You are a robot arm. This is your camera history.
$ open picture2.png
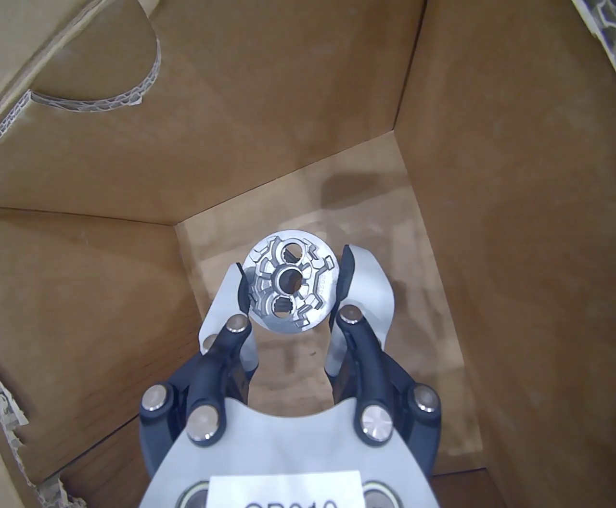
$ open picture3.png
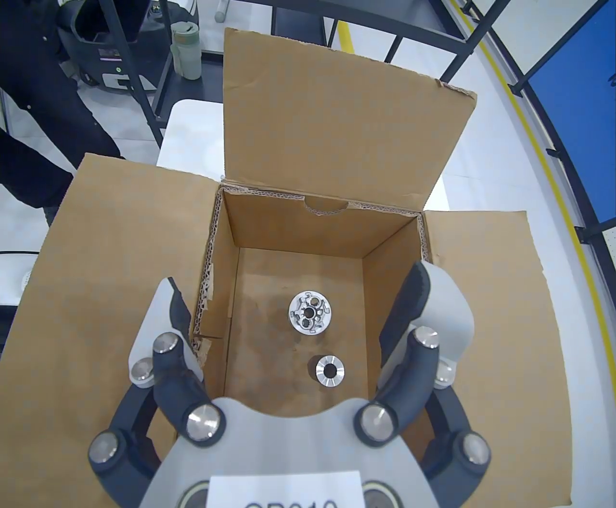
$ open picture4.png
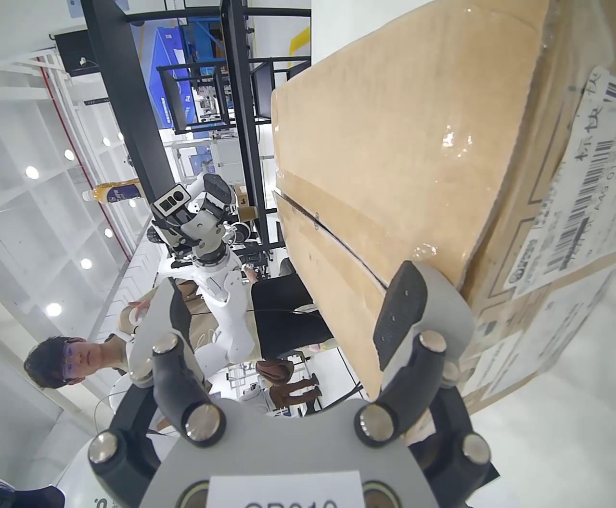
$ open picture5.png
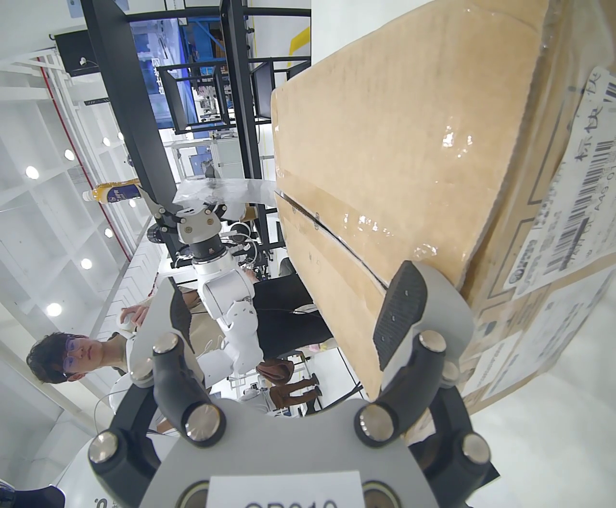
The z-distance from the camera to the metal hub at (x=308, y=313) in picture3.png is 31 cm.
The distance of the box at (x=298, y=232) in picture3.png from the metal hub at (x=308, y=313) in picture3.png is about 11 cm.
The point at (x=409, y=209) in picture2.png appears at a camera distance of 18 cm.
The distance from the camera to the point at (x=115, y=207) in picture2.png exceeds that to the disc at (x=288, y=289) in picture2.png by 3 cm.
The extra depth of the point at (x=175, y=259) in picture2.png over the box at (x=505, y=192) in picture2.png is 15 cm.
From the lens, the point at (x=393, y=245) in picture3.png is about 32 cm away.
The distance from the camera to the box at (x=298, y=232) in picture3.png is 32 cm.
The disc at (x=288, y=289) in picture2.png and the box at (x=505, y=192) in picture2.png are 10 cm apart.
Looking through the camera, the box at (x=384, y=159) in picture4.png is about 11 cm away.
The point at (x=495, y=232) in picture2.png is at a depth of 9 cm.
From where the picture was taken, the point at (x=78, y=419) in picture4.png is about 280 cm away.
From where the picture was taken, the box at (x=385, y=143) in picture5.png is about 11 cm away.
